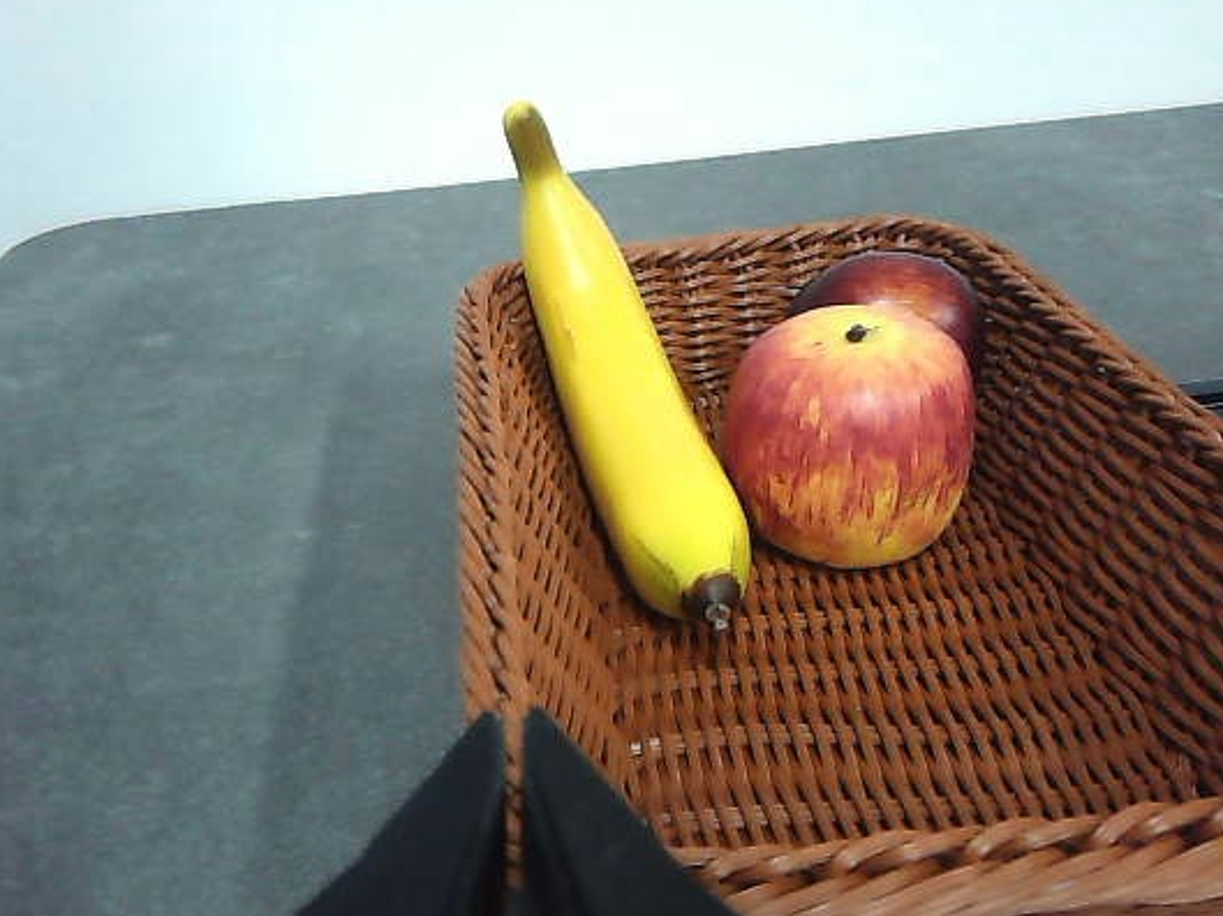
If the two vertical halves of the frame changed places, would the red apple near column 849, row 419 be found to the right of the centre line? Answer in JSON.

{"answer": "no"}

Where should a robot be, left or right of the red apple, to push it away from the side edge of the picture it's nearest? Answer in JSON.

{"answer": "right"}

If the robot turns its camera a little to the left, does the wicker basket near column 972, row 741 move toward the middle of the view? Answer in JSON.

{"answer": "no"}

